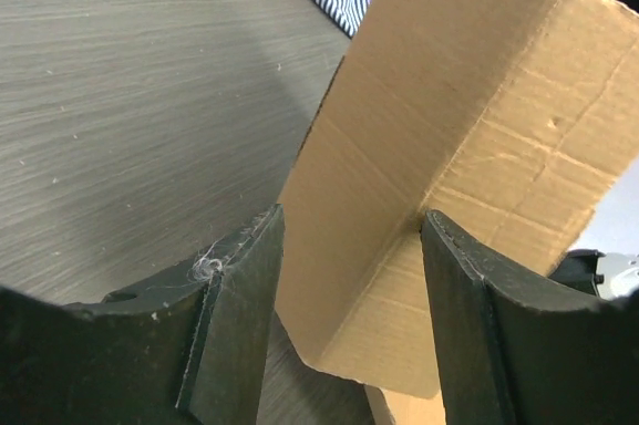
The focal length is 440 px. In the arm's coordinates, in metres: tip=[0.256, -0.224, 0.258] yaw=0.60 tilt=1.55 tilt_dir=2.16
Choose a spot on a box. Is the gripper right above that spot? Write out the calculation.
Box: pixel (498, 90)
Going straight down, the gripper lands at: (135, 354)
Gap right in the image ≈ 0.018 m
Gap up in the image ≈ 0.026 m
Image right, in the arm's axes = (cos(yaw), sin(yaw)) = (cos(0.60), sin(0.60)) = (0.825, 0.565)
Image up, in the arm's axes = (-sin(yaw), cos(yaw)) = (-0.565, 0.825)
Move = gap right * image right + gap up * image up = 0.018 * (0.825, 0.565) + 0.026 * (-0.565, 0.825) = (0.000, 0.032) m
New position = tip + move = (0.256, -0.224) + (0.000, 0.032) = (0.256, -0.192) m
Length of the move = sqrt(0.000^2 + 0.032^2) = 0.032 m
Lined up (within 0.02 m)? 0.032 >= 0.02, so no
